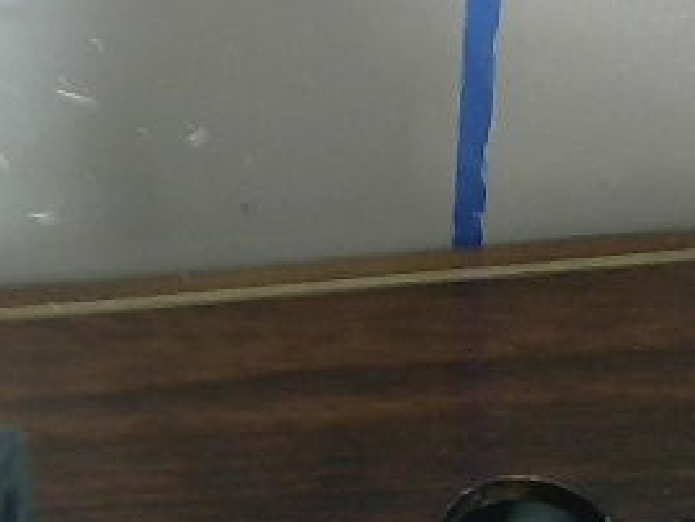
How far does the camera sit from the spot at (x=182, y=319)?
34.6 cm

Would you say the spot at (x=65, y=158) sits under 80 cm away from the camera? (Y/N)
Y

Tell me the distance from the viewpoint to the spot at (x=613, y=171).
35.9 cm

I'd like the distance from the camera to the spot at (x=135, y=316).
34.8 cm

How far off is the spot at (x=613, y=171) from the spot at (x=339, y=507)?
13.4 cm

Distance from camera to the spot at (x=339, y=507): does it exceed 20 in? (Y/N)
N

